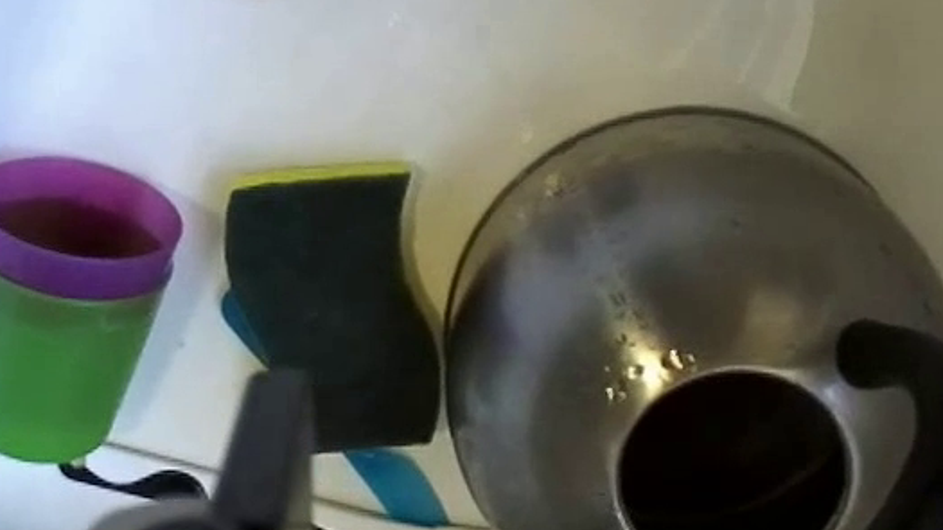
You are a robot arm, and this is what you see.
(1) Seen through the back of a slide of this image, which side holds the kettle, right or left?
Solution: Left.
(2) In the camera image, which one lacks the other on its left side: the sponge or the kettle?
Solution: The sponge.
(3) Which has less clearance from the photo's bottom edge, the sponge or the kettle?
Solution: The kettle.
